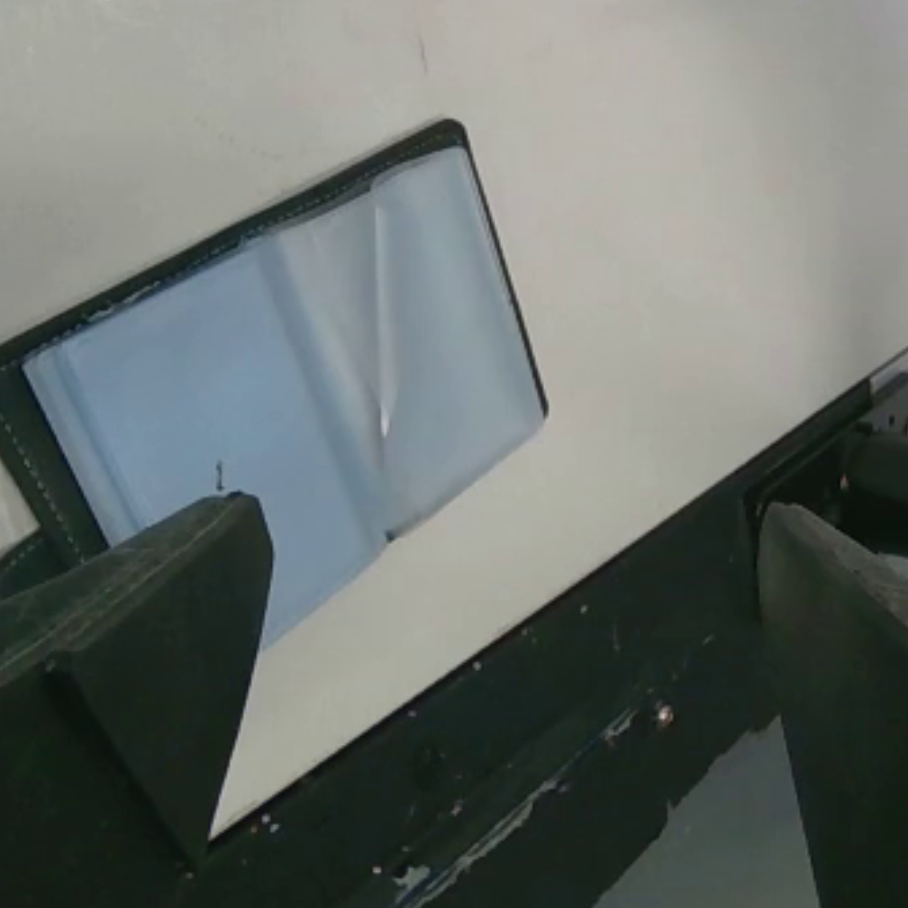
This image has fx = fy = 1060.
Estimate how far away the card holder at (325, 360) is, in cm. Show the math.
Physical size: about 9.9 cm
Edges: (174, 259), (341, 586)
Size in the image = sqrt((341 - 174)^2 + (586 - 259)^2) = 367 px
Distance from the camera = focal length * physical size / size in the image = 1060 * 9.9 / 367 = 28.6 cm
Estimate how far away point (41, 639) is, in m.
0.090
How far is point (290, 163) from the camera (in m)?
0.275
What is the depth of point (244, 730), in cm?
28.3
